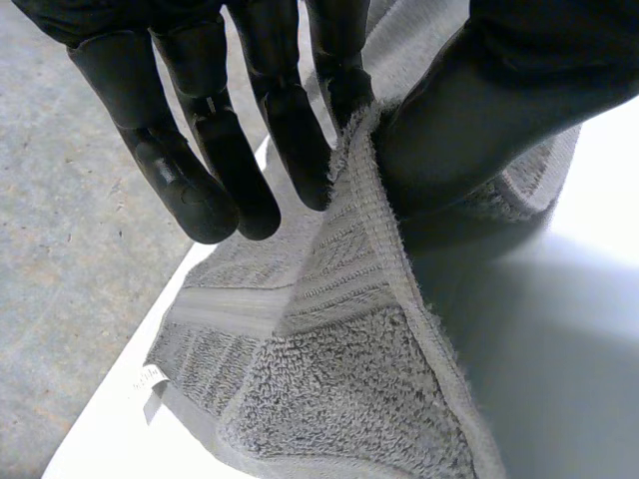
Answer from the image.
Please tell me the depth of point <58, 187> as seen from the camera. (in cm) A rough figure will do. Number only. 54
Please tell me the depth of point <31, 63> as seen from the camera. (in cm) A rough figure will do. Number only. 52
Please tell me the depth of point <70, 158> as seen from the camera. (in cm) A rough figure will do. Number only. 55
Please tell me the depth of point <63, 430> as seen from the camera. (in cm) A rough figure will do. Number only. 56
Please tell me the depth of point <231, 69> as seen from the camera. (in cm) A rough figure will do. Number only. 66
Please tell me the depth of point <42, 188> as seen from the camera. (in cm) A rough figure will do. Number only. 54
